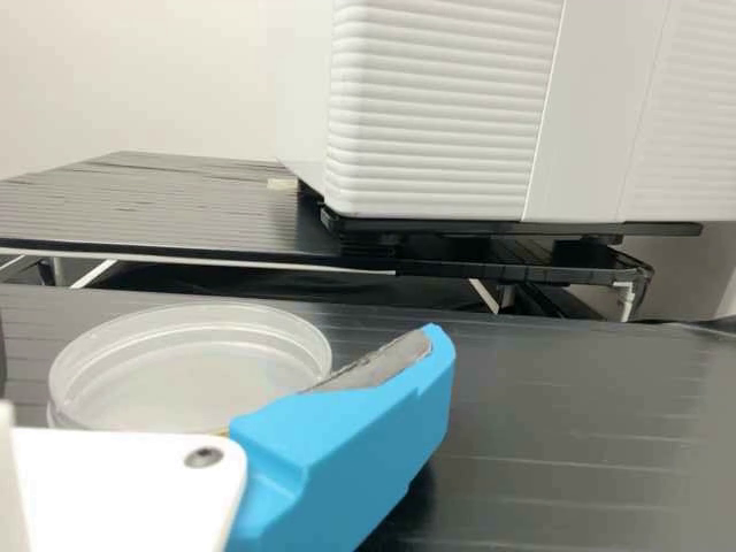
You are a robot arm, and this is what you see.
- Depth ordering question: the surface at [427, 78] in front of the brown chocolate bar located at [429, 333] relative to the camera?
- I can't tell, because I don't see any brown chocolate bar.
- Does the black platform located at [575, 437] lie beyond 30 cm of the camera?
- nope
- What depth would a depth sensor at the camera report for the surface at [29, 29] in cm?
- 89.1 cm
